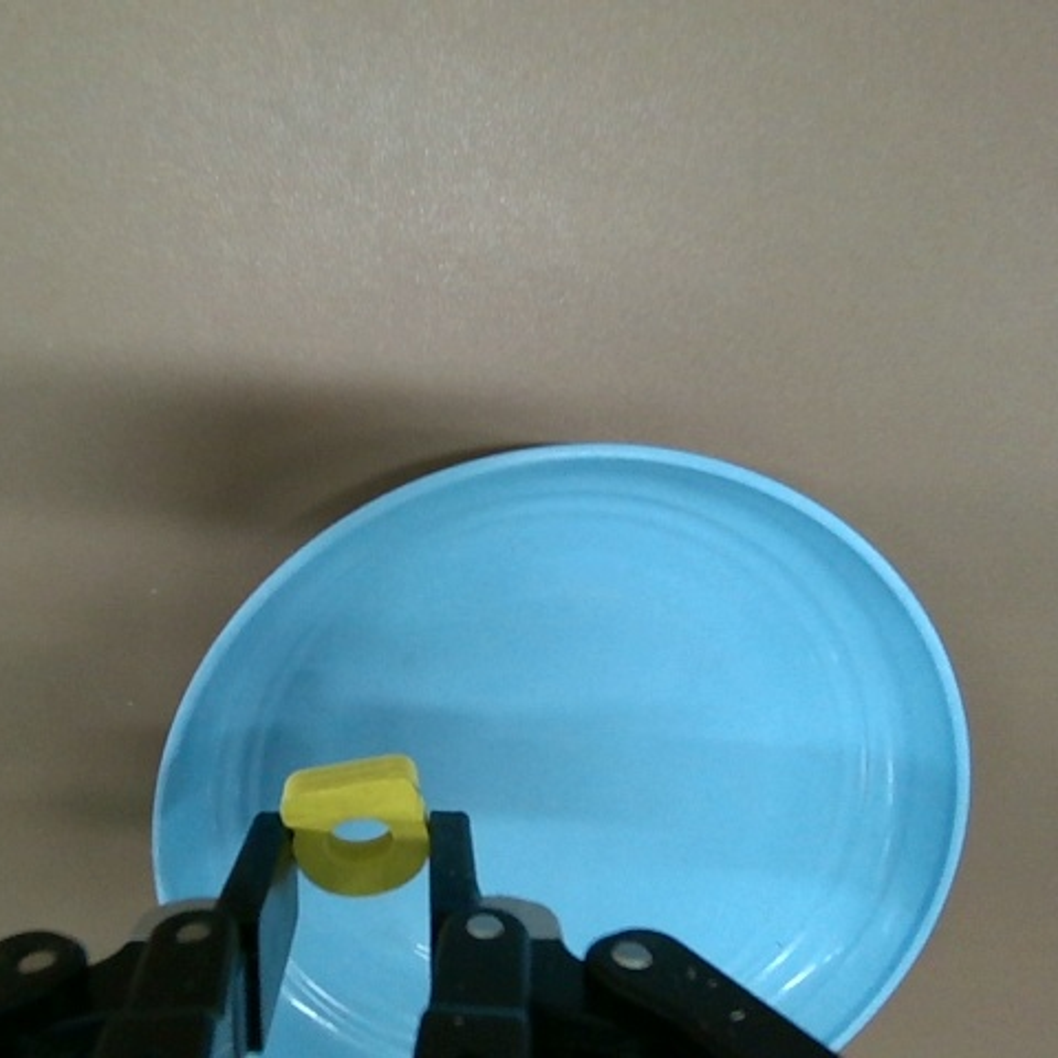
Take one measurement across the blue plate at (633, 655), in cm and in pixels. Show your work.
Real size ≈ 18.2 cm
Opposite edges: (225, 632), (968, 795)
Size in the image = √((968 - 225)² + (795 - 632)²) = 761 px
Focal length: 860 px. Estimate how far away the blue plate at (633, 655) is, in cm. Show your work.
Depth = focal length × real size / size in the image = 860 × 18.2 / 761 = 20.6 cm
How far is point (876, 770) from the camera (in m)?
0.220
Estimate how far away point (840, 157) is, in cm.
19.1
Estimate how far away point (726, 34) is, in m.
0.183
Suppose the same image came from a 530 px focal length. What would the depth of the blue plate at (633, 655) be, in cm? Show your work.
Depth = focal length × real size / size in the image = 530 × 18.2 / 761 = 12.7 cm
